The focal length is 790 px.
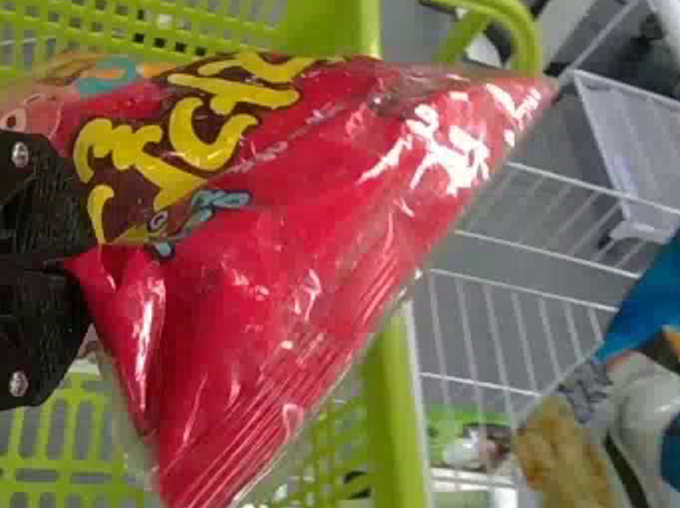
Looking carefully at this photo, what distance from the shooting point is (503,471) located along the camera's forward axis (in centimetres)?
75.8

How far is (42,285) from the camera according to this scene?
0.514 feet

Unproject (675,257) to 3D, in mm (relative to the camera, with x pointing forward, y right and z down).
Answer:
(464, 200, 2)

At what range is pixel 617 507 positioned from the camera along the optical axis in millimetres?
430

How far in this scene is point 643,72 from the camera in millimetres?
2321

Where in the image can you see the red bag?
[292,250]

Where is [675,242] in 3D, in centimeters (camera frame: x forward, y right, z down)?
(46.8, 20.2, -0.7)

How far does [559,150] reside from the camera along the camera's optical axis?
2021 millimetres

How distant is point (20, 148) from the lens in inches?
5.76

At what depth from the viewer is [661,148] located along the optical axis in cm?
197.3

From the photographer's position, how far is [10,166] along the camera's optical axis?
0.142m
